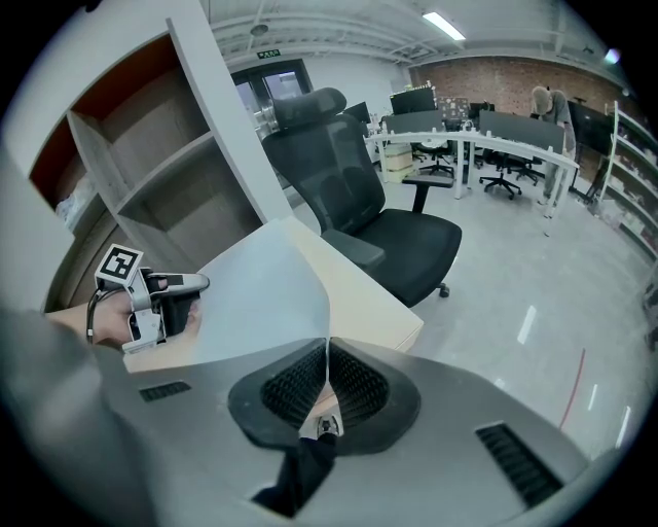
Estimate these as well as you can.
Looking at this photo, is the point at (x=389, y=278) or the point at (x=296, y=205) farther from where the picture was taken?
A: the point at (x=296, y=205)
B: the point at (x=389, y=278)
A

How far into the scene is the point at (x=429, y=145), counting from the camera?
A: 3959 mm
B: 1848 mm
C: 5793 mm
D: 2705 mm
B

Camera distance of the point at (x=243, y=198)?
A: 553 mm
B: 262 mm
C: 381 mm
C

Compute the depth of the point at (x=452, y=223) in camera coordinates.
A: 293 mm
B: 1259 mm
C: 607 mm
D: 2610 mm
C

